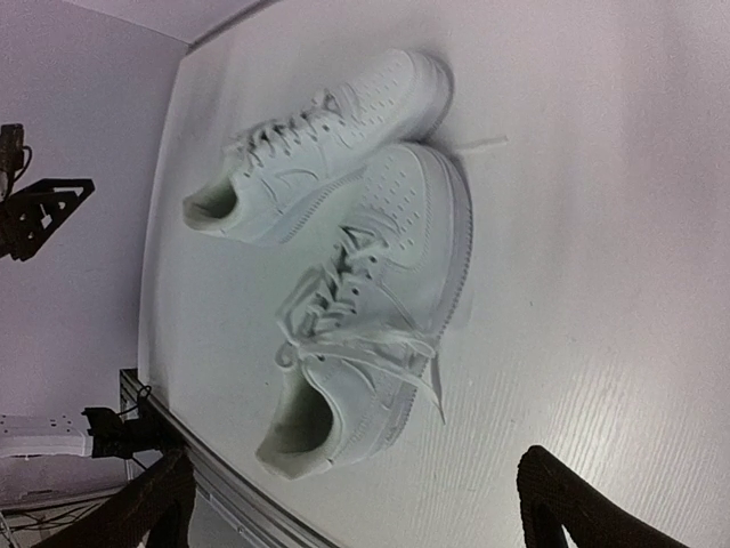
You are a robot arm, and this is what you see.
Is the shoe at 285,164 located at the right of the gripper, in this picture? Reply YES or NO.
NO

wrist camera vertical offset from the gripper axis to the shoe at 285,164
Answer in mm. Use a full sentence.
In the tool frame, the up-or-down offset from the tool line to the shoe at 285,164 is 28 mm up.

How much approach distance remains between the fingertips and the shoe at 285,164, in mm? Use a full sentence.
The forward offset of the shoe at 285,164 from the gripper's fingertips along the approach axis is 265 mm.

